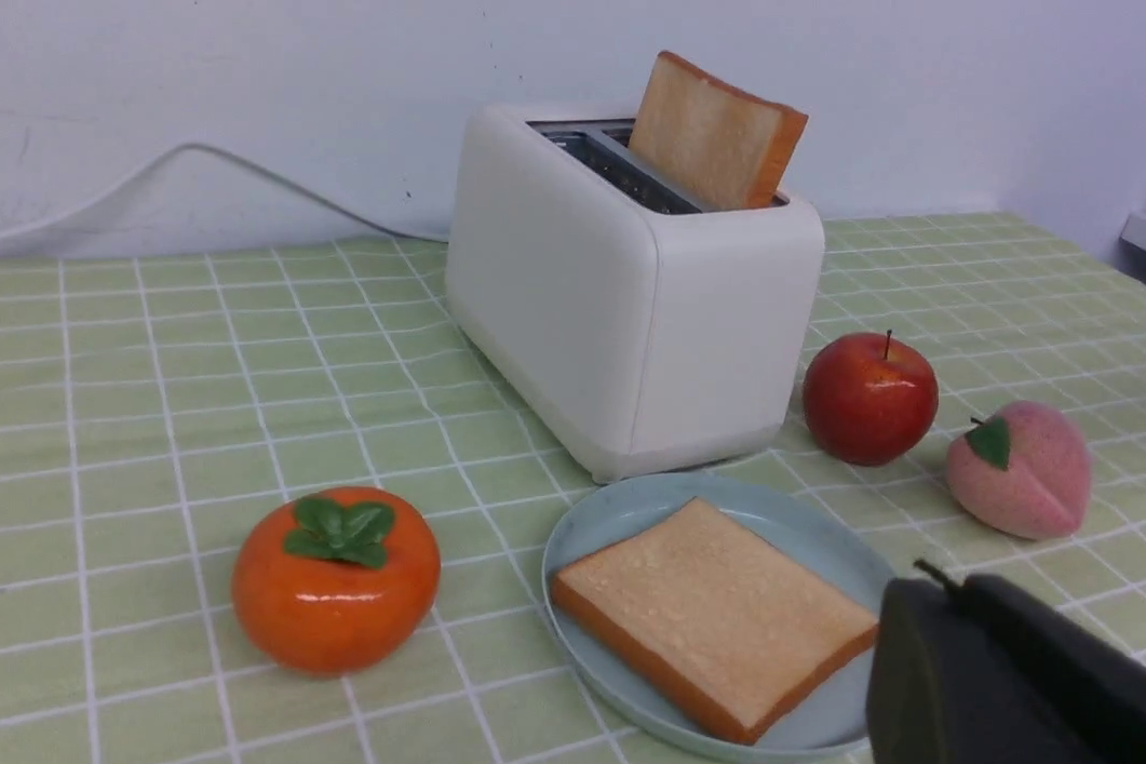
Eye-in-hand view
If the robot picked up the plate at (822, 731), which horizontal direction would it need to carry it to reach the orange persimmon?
left

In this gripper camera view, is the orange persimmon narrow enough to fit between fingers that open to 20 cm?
Yes.

